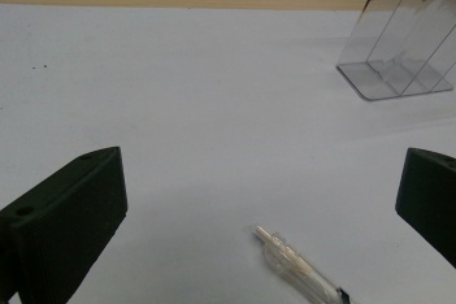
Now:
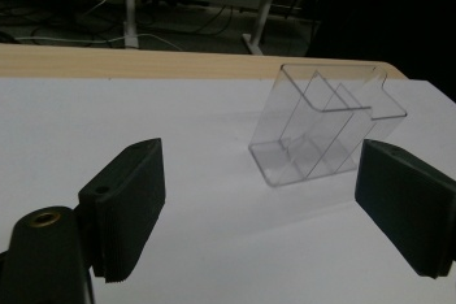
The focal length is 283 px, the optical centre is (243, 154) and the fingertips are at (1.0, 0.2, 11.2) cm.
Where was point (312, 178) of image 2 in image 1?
[407, 95]
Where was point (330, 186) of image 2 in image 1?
[427, 103]
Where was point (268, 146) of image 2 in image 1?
[356, 66]
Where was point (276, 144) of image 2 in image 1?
[364, 65]
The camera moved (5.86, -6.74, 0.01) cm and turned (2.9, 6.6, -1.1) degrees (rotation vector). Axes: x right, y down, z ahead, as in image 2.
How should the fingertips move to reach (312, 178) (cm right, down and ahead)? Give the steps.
Match in image 1: (407, 95)
Lens distortion: small
Without the rotation = (407, 95) rotated by (-2.9, -6.6, 1.1) degrees = (366, 115)
Disparity in y = 115 - 178 = -63 px
Pixels from centre = 115 - 154 = -39 px
Depth = (focal length × move down - pixels from centre × move ahead) / disparity = (283 × (-6.74) - (-39) × 0.01) / (-63) = (-1907.42 - (-0.39)) / (-63) = -1907.03 / (-63) = 30.3 cm
Right of the camera = (x - centre x) × depth / focal length = (312 - 243) × 30.3 / 283 = 7.4 cm
Down from the camera = (y - centre y) × depth / focal length = (178 - 154) × 30.3 / 283 = 2.6 cm
Offset = (right, down, depth) - fingertips = (7.4, 2.6, 30.3) - (1.0, 0.2, 11.2) = (6.4, 2.4, 19.1) cm
Between the fingers? no
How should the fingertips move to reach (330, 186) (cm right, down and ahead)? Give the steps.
Match in image 1: (427, 103)
Lens distortion: small
Without the rotation = (427, 103) rotated by (-2.9, -6.6, 1.1) degrees = (383, 123)
Disparity in y = 123 - 186 = -63 px
Pixels from centre = 123 - 154 = -31 px
Depth = (focal length × move down - pixels from centre × move ahead) / disparity = (283 × (-6.74) - (-31) × 0.01) / (-63) = (-1907.42 - (-0.31)) / (-63) = -1907.11 / (-63) = 30.3 cm
Right of the camera = (x - centre x) × depth / focal length = (330 - 243) × 30.3 / 283 = 9.3 cm
Down from the camera = (y - centre y) × depth / focal length = (186 - 154) × 30.3 / 283 = 3.4 cm
Offset = (right, down, depth) - fingertips = (9.3, 3.4, 30.3) - (1.0, 0.2, 11.2) = (8.3, 3.2, 19.1) cm
Between the fingers? no
